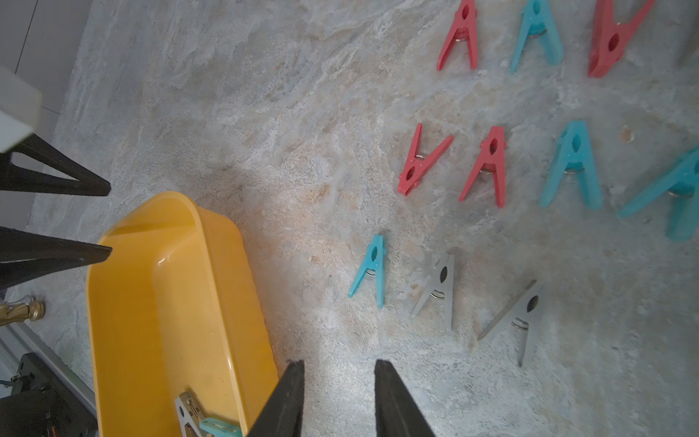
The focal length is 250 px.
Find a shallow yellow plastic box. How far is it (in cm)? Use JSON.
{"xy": [178, 333], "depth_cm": 28.1}
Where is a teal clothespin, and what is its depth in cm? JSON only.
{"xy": [573, 160], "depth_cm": 16.1}
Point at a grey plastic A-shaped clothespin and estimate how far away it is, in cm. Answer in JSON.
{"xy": [520, 313], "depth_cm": 16.3}
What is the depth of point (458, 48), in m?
0.207
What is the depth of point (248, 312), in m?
0.220
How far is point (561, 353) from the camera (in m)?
0.162
